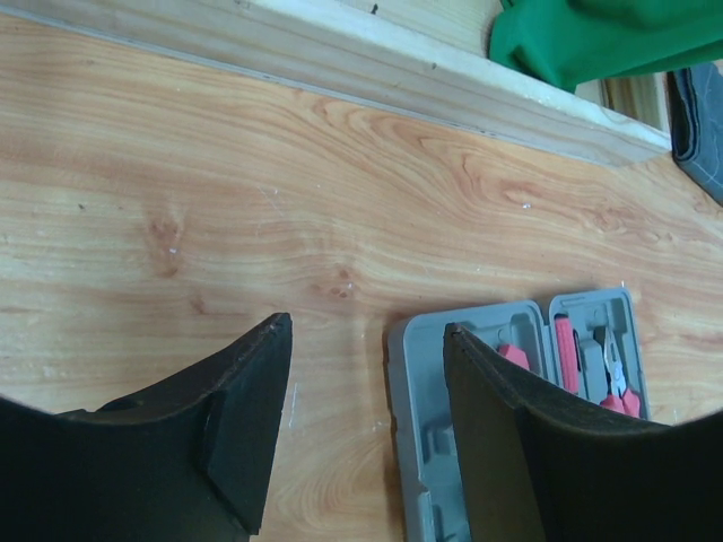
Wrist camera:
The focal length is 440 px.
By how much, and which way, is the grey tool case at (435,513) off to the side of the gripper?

right by 0.039 m

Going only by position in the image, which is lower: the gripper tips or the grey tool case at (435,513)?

the grey tool case at (435,513)

